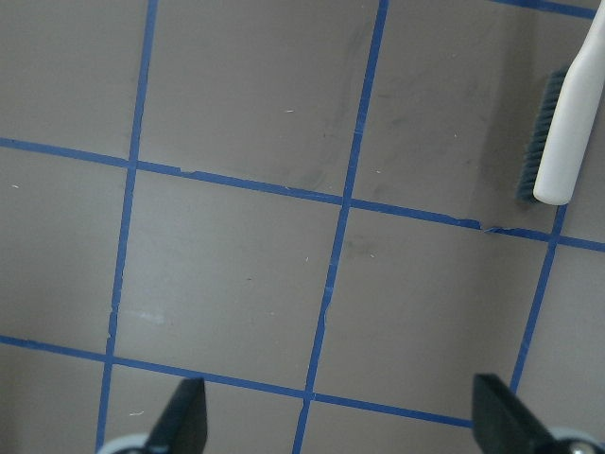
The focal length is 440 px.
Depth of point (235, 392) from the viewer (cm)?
53.3 centimeters

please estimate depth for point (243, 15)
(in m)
0.466 meters

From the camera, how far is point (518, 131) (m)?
0.473 meters

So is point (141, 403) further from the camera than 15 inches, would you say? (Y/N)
Y

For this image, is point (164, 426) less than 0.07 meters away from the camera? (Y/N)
N

